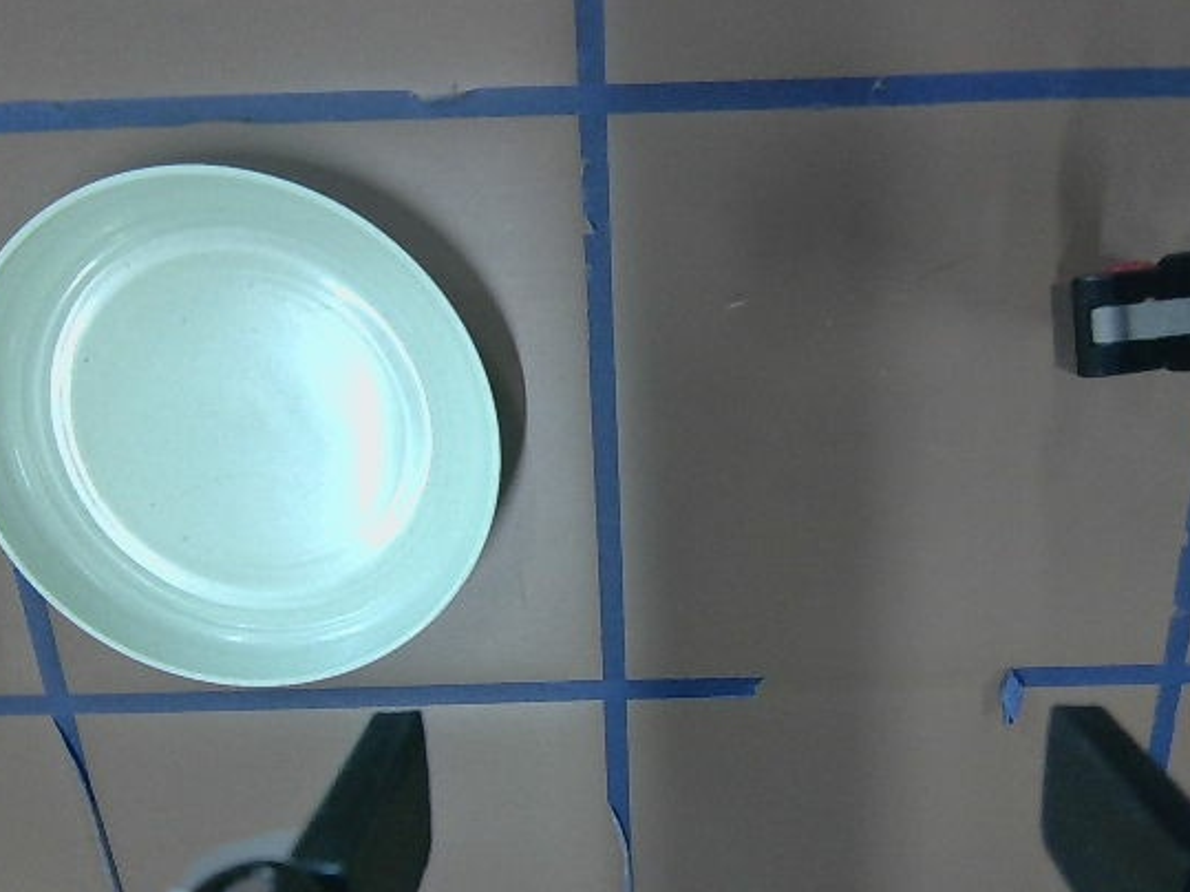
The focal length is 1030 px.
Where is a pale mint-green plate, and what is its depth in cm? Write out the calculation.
Position in the image: (228, 431)
Edge pixels: (26, 225), (424, 623)
Apparent size = sqrt((424 - 26)^2 + (623 - 225)^2) = 563 px
Physical size ≈ 19.7 cm
Depth = focal length * physical size / apparent size = 1030 * 19.7 / 563 = 36.0 cm
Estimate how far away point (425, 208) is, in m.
0.374
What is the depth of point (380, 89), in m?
0.360
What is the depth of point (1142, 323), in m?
0.323
